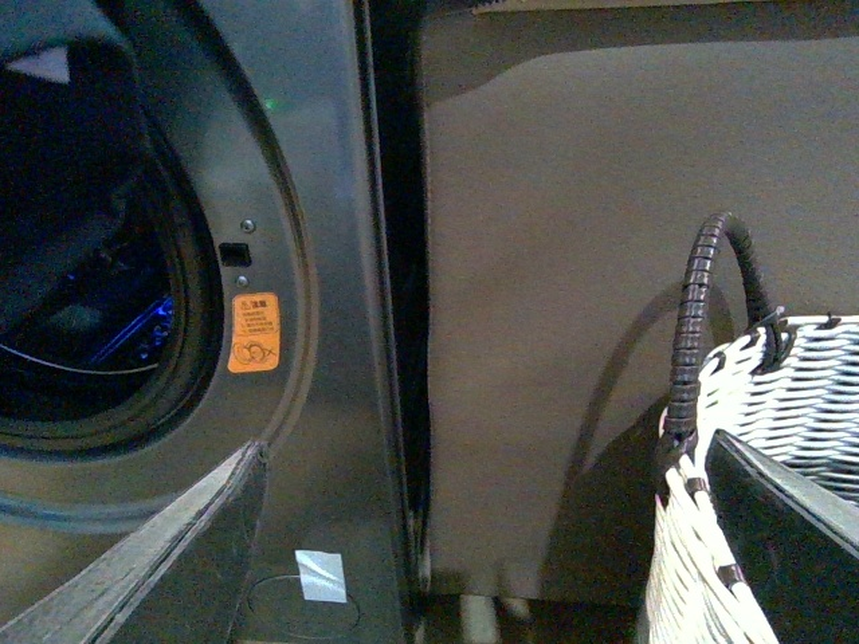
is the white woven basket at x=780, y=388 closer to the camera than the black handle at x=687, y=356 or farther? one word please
farther
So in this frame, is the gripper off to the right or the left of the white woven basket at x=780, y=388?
left
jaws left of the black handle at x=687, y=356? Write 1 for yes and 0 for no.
1
